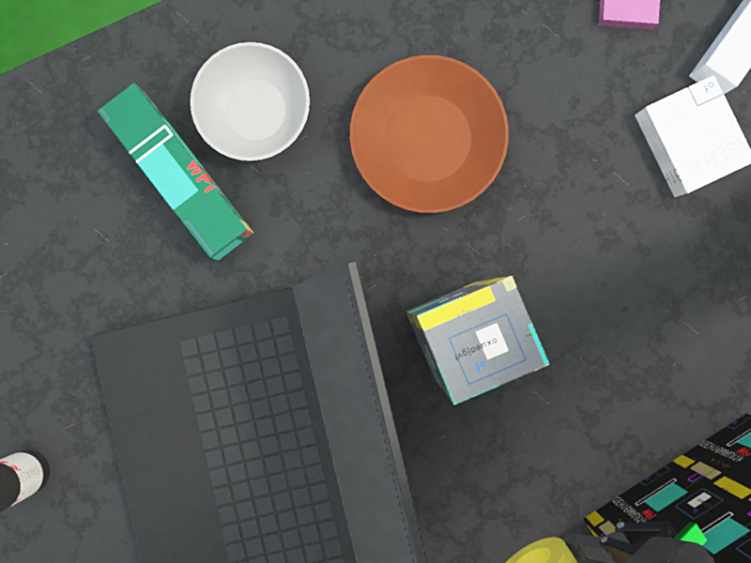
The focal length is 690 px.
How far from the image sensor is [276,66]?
0.698 meters

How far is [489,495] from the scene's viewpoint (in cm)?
70.5

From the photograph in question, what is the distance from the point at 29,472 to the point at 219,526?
0.621 ft

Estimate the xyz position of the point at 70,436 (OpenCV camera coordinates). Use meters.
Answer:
(-0.311, 0.159, 0.707)

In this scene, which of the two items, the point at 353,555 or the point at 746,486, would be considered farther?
the point at 353,555

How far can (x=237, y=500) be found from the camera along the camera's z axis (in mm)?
693

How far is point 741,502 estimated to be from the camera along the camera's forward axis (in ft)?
1.860

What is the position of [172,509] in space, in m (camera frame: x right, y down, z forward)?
(-0.203, 0.229, 0.693)

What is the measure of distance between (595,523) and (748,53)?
1.587 feet

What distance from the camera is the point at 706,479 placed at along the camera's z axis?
2.077 feet

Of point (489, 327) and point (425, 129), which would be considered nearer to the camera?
point (489, 327)

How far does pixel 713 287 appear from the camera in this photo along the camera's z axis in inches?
27.96

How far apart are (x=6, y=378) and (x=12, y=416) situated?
0.128 feet

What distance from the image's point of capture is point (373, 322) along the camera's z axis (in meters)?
0.710

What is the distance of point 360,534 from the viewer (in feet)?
2.127

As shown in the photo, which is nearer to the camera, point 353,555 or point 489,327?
point 489,327

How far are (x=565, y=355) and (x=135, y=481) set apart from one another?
1.486 ft
